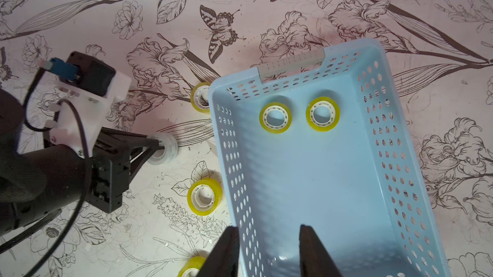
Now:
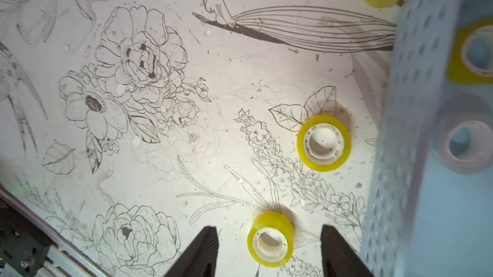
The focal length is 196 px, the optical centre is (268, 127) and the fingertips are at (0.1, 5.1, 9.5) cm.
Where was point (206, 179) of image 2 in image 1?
[143, 254]
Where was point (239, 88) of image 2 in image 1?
[150, 182]
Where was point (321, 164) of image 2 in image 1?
[206, 209]
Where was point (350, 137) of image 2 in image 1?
[220, 186]
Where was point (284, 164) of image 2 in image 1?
[190, 220]
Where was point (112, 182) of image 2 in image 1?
out of view
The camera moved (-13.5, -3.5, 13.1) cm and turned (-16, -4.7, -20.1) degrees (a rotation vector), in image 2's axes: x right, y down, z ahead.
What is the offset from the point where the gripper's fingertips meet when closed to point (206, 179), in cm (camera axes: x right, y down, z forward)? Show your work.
Same point in image 1: (143, 254)
Lens distortion: small
Corrected for the turn = (143, 254) rotated by (16, 4.7, 20.1) degrees = (153, 145)
Disparity in x = 153 - 206 = -53 px
Pixels from centre = 153 - 268 = -115 px
Depth = (focal length * move right - pixels from centre * move ahead) / disparity = (196 * (-13.5) - (-115) * 13.1) / (-53) = (-2646 - (-1506.5)) / (-53) = -1139.5 / (-53) = 21.5 cm
Right of the camera ≈ -6.8 cm
Down from the camera ≈ 5.3 cm
From the fingertips = (right, down, depth) - fingertips = (-6.8, 5.3, 21.5) - (0.1, 5.1, 9.5) = (-6.9, 0.2, 12.0) cm
Would closing now pinch that exact spot? no
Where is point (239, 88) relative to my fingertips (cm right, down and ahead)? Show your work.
Same point in image 1: (150, 182)
Lens distortion: small
Corrected for the turn = (150, 182) rotated by (16, 4.7, 20.1) degrees = (170, 87)
Disparity in x = 170 - 239 = -69 px
Pixels from centre = 170 - 268 = -98 px
Depth = (focal length * move right - pixels from centre * move ahead) / disparity = (196 * (-13.5) - (-98) * 13.1) / (-69) = (-2646 - (-1283.8)) / (-69) = -1362.2 / (-69) = 19.7 cm
Right of the camera ≈ -2.9 cm
Down from the camera ≈ -3.6 cm
From the fingertips = (right, down, depth) - fingertips = (-2.9, -3.6, 19.7) - (0.1, 5.1, 9.5) = (-3.0, -8.7, 10.2) cm
Would closing now pinch that exact spot? no
